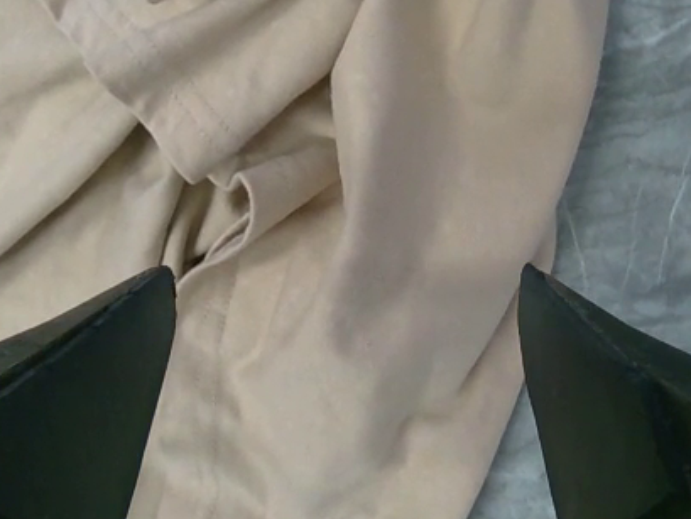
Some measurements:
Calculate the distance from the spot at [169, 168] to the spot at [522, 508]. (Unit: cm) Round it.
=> 18 cm
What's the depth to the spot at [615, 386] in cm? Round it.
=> 9 cm
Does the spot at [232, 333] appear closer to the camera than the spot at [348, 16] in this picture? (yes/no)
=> no
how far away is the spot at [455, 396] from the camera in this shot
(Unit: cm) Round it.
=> 24 cm
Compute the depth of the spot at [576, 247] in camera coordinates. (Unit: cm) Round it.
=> 22 cm
